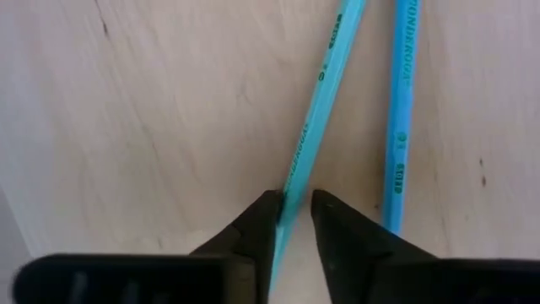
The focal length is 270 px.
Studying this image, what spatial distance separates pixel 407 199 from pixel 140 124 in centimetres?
10.1

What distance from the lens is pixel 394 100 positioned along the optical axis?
0.286ft

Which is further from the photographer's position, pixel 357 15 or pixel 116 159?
pixel 116 159

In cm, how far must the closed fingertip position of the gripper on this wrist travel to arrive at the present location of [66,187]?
9.5

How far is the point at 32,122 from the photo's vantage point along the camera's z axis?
0.347 feet

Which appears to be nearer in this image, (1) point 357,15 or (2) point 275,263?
(1) point 357,15

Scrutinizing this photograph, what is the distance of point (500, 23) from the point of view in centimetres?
8.1

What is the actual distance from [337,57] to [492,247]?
3.42 inches

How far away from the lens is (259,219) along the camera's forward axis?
7.6cm

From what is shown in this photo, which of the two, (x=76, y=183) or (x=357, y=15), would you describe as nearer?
(x=357, y=15)

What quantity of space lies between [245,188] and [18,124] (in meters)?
0.094

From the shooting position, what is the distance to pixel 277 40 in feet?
0.292

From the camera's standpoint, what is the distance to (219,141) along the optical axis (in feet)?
0.325

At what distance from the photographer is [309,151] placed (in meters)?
0.095

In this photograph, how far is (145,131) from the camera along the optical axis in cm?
10.1

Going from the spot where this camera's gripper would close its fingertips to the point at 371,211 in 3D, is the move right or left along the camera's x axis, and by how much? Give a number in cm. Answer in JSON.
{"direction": "right", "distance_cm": 2.6}

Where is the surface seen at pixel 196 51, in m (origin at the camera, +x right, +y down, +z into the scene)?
(-0.026, -0.035, 0.093)

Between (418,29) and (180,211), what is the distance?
0.104 meters

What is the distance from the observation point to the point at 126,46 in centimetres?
9.5

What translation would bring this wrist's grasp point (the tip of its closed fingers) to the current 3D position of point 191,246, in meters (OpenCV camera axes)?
(-0.043, 0.018, 0.001)

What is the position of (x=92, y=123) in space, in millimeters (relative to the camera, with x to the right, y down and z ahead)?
(-69, -12, 103)

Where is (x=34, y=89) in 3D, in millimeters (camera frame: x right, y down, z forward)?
(-91, -25, 103)

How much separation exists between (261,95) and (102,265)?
0.071 m

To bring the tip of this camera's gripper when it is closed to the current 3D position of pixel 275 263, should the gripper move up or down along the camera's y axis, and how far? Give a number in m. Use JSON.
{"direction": "down", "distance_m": 0.024}

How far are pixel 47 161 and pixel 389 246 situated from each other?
128 mm
